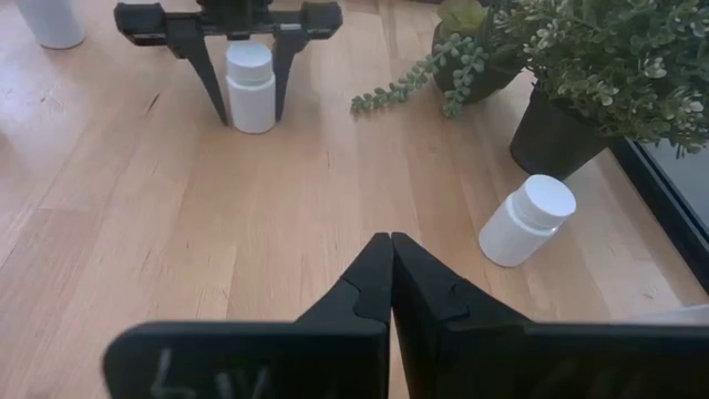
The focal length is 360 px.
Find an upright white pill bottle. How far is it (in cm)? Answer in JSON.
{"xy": [252, 87], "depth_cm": 29.9}
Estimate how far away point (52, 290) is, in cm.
22.3
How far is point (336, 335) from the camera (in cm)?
3.5
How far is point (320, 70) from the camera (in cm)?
40.4
